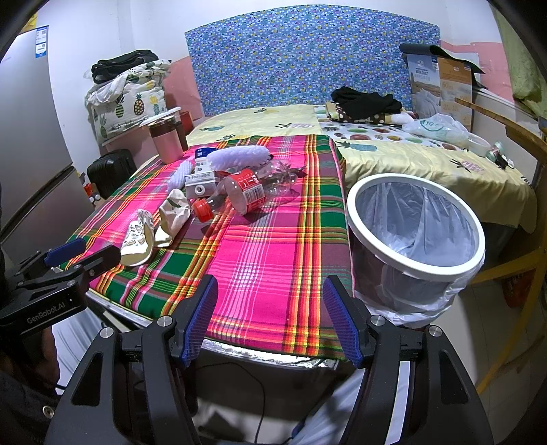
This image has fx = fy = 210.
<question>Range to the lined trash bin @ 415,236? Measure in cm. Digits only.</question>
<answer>36.2</answer>
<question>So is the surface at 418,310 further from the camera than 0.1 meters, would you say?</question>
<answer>Yes.</answer>
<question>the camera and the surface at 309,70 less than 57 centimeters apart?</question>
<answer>No.</answer>
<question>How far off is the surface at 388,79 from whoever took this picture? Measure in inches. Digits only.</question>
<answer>39.8</answer>
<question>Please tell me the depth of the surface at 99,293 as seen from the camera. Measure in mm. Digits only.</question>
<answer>214</answer>
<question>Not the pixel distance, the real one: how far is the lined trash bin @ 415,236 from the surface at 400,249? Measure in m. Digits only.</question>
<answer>0.044</answer>
